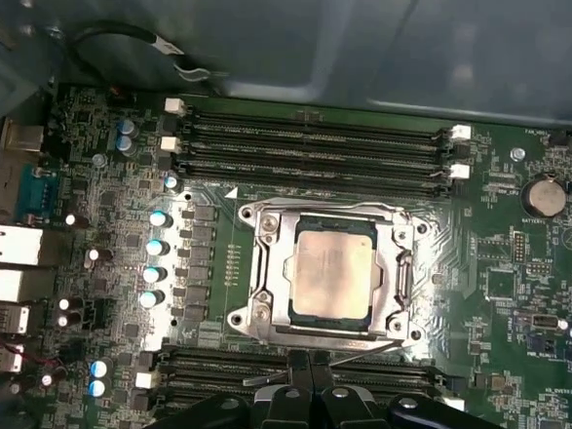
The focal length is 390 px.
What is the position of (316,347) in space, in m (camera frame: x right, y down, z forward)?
(0.016, 0.069, 0.198)

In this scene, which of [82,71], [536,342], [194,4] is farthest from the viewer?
[536,342]

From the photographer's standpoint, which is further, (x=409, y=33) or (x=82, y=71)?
(x=82, y=71)

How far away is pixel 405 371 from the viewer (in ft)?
0.65

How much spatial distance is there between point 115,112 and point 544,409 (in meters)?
0.28

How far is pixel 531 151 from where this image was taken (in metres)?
0.22

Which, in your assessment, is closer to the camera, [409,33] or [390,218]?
[409,33]

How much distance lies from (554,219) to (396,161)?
94 millimetres

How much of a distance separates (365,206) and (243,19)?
0.11 metres

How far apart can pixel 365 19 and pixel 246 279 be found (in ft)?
0.43

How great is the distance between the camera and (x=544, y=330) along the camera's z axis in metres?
0.20

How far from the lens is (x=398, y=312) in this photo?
0.648ft

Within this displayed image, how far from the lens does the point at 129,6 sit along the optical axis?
14.7 centimetres

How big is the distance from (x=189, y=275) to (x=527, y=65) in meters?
0.18

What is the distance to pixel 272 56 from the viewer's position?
176 millimetres

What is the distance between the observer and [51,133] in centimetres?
18.9

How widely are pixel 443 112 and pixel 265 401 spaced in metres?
0.17

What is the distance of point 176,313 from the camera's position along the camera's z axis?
19.8cm

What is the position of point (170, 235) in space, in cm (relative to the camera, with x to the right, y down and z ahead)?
(-6.1, 1.1, 20.4)

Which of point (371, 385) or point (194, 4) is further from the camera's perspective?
point (371, 385)

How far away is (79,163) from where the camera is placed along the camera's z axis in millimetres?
206

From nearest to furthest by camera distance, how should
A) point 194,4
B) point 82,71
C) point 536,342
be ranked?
1. point 194,4
2. point 82,71
3. point 536,342

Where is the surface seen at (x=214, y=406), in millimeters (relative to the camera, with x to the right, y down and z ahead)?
(-19, 51, 101)
